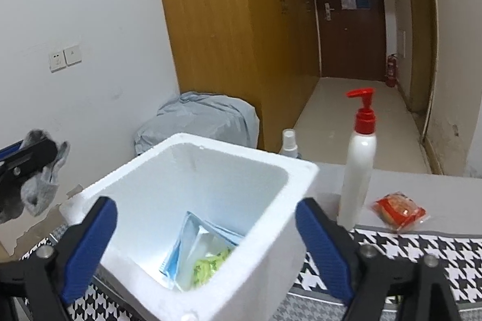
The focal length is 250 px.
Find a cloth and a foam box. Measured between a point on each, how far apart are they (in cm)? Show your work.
Cloth: pixel (220, 117), depth ≈ 132.6 cm
Foam box: pixel (246, 191), depth ≈ 25.2 cm
Offset across the image ≈ 13.8 cm
Depth offset = 132.6 − 25.2 = 107.4 cm
Distance = √(offset across the image² + depth offset²) = √(13.8² + 107.4²) = 108.3 cm
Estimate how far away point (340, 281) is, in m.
0.065
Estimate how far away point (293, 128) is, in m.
2.187
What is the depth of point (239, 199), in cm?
26.5
